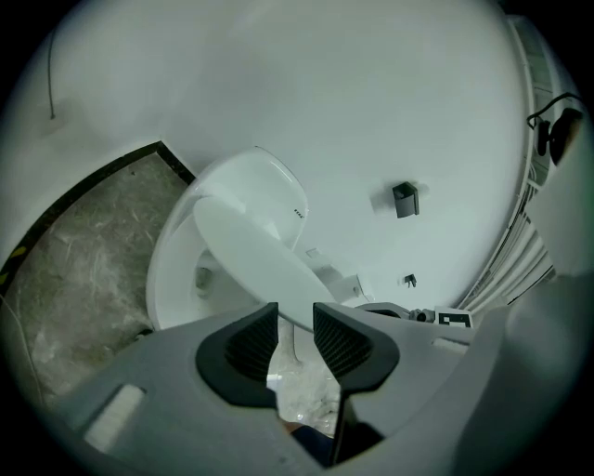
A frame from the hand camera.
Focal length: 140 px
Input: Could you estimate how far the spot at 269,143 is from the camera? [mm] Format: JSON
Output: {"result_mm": 600}
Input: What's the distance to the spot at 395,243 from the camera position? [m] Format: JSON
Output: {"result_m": 0.985}
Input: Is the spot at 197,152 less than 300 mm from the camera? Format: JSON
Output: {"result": false}
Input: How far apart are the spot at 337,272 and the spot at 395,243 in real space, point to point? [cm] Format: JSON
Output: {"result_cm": 58.7}
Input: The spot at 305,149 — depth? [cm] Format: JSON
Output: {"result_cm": 61.2}
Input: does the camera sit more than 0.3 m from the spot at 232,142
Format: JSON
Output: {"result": true}
